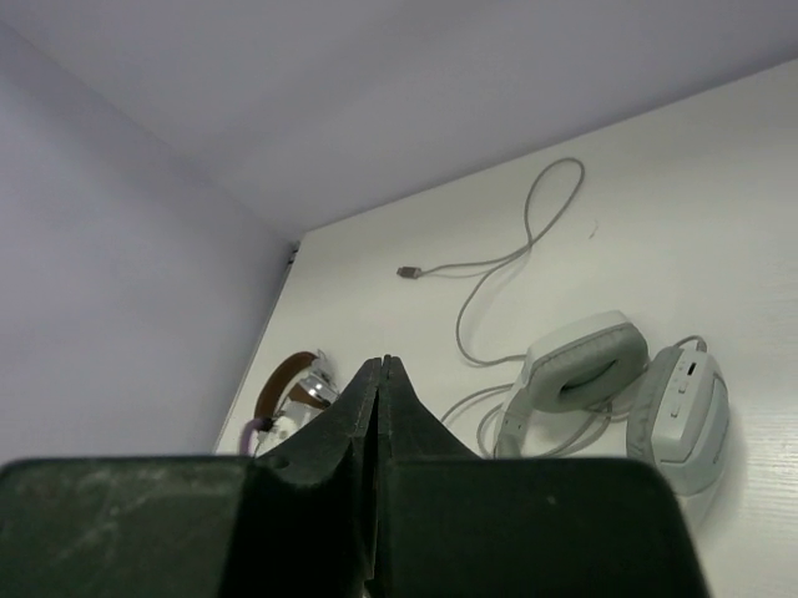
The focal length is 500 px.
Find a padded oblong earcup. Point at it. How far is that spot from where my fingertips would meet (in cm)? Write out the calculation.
Where the fingertips would meet: at (384, 366), depth ≈ 14.9 cm
Padded oblong earcup: at (589, 370), depth ≈ 42.0 cm
Forward = object depth - fingertip depth = 42.0 - 14.9 = 27.1 cm
Right of the fingertips ≈ 16.6 cm
Down from the fingertips ≈ 3.9 cm
Distance = √(forward² + right² + down²) = √(27.1² + 16.6² + 3.9²) = 32.0 cm
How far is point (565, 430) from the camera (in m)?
0.488
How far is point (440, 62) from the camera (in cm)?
66.3
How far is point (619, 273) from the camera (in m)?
0.541
